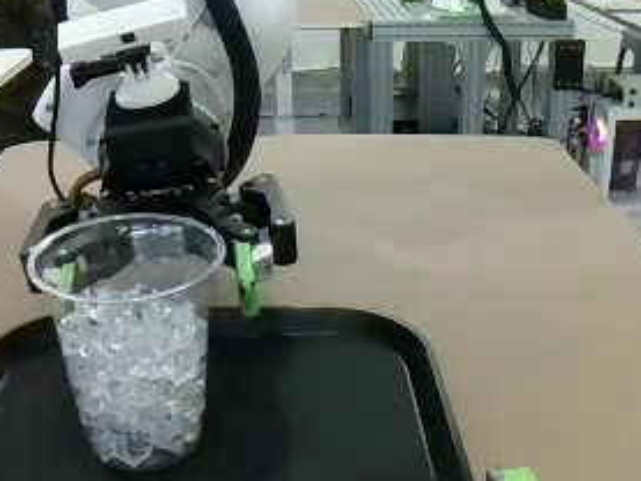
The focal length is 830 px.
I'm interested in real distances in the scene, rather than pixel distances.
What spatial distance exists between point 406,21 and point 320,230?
1.735m

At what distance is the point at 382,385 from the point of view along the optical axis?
46.9cm

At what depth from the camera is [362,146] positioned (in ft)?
2.791

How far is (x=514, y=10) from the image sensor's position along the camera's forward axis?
7.877ft

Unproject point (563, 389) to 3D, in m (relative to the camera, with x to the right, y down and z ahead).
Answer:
(0.142, 0.086, 0.468)

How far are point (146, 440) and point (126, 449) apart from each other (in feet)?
0.040

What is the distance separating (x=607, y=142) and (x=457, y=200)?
2008 mm

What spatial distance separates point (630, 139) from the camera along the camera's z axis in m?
2.563

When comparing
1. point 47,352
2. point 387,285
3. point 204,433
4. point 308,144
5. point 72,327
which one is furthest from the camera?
point 308,144

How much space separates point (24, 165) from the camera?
0.802m

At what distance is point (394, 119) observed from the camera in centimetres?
296.6

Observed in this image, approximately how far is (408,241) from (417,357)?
0.615ft

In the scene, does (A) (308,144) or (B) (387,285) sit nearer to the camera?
(B) (387,285)

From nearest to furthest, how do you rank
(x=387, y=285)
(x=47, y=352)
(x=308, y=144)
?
(x=47, y=352) → (x=387, y=285) → (x=308, y=144)

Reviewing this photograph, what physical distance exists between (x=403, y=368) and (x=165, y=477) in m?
0.159

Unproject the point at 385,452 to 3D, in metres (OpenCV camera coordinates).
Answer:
(0.034, 0.107, 0.414)

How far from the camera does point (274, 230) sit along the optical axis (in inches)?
16.93

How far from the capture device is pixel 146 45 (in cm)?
44.2

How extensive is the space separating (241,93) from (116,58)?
10.6cm

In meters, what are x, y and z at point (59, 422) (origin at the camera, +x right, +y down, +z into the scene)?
(-0.141, 0.099, 0.431)

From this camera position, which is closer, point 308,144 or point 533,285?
point 533,285

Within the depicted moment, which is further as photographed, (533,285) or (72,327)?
(533,285)

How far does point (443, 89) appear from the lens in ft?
9.180
